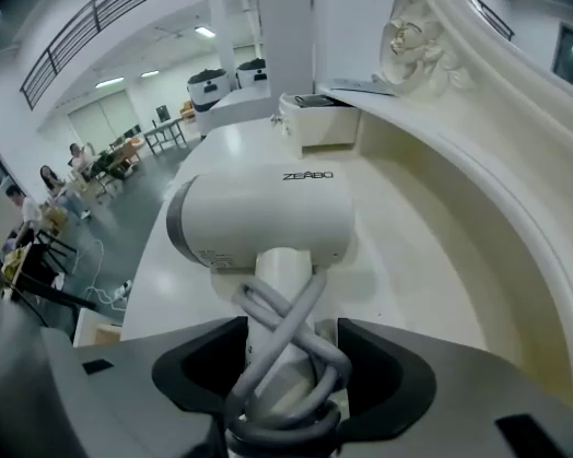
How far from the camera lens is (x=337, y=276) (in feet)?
0.431

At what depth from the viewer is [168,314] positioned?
0.412 feet

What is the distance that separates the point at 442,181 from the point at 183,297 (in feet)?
1.100

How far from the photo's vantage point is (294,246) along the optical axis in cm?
11.2

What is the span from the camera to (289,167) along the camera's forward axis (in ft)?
0.385

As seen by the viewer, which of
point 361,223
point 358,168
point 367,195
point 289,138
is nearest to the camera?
point 361,223

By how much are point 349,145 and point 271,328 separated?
0.995ft

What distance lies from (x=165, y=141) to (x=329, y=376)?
4.448 meters

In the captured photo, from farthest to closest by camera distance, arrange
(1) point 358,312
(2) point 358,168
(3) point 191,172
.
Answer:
(3) point 191,172
(2) point 358,168
(1) point 358,312

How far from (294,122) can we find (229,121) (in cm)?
93.8

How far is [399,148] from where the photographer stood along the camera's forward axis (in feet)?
0.718

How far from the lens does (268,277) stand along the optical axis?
0.100 m

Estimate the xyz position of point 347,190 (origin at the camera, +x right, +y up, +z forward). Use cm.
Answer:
(4.1, 2.7, 10.8)

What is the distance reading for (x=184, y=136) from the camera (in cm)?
314.3

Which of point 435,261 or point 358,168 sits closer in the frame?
point 435,261

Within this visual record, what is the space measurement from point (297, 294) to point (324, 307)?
0.124 ft

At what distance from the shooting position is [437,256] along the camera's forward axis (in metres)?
0.126

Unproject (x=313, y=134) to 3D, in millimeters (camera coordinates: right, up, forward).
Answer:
(39, 144, 234)

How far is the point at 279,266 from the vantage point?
10.2 centimetres

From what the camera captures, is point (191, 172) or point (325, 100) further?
point (191, 172)

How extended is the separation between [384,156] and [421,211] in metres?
0.122

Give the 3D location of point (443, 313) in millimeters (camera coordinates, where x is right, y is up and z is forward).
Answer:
(130, -69, 93)

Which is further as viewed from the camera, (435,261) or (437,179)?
(437,179)
